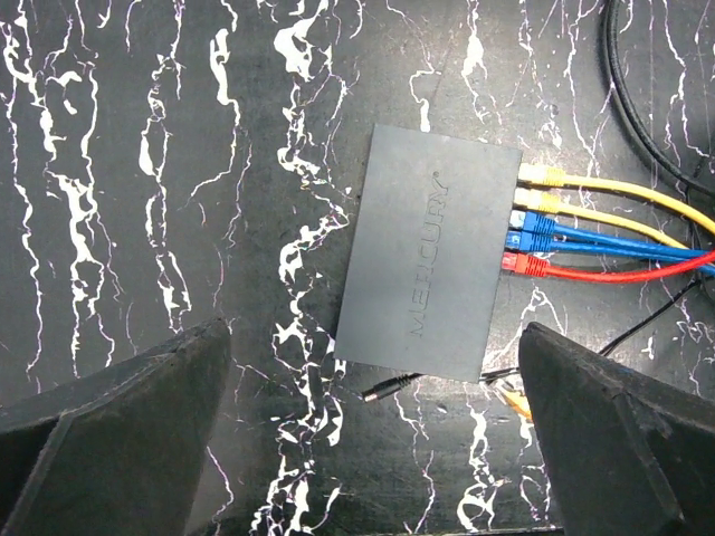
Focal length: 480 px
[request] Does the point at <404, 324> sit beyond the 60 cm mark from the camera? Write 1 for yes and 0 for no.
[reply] 0
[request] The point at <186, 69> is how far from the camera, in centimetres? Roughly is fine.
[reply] The camera is 35 cm from the point at <186, 69>.
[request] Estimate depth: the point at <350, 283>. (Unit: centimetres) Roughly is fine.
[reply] It's roughly 32 cm from the lens.
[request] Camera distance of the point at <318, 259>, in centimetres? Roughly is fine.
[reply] Somewhere near 35 cm.
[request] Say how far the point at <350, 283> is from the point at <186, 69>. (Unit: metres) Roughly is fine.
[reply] That's roughly 0.19 m.
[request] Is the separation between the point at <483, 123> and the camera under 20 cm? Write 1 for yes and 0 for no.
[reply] 0
